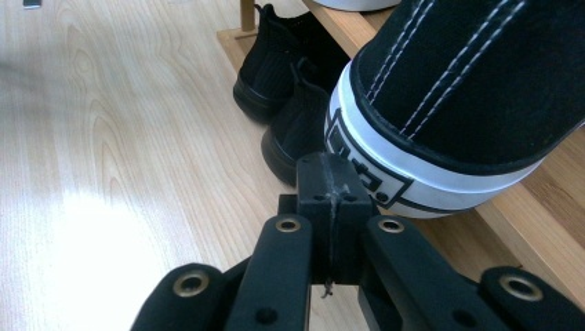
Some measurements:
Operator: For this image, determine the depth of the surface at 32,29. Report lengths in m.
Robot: 0.404 m from the camera.
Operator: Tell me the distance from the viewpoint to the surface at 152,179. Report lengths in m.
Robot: It's roughly 0.314 m from the lens.
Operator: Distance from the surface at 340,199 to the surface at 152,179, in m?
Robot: Somewhere around 0.280 m.
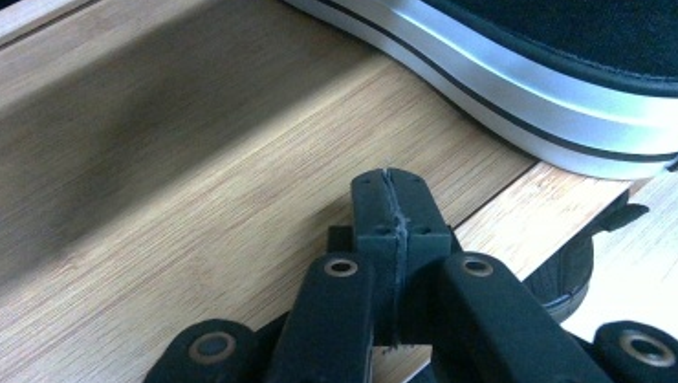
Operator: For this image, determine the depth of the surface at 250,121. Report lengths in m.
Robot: 0.136 m from the camera.
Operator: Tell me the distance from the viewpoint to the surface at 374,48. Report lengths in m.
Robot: It's roughly 0.147 m from the lens.
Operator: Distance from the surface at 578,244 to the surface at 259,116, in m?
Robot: Somewhere around 0.188 m.
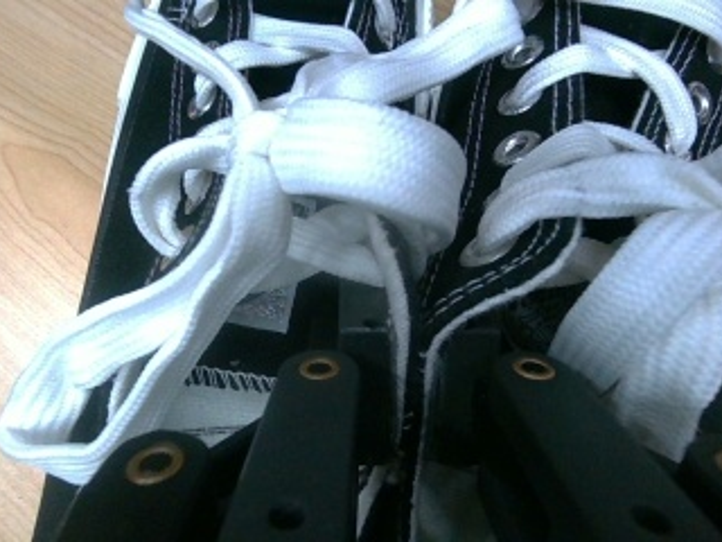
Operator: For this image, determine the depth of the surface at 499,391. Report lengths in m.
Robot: 0.071 m from the camera.
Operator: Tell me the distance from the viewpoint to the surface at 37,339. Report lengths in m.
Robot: It's roughly 0.156 m from the lens.
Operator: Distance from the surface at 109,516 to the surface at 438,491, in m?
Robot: Somewhere around 0.052 m.
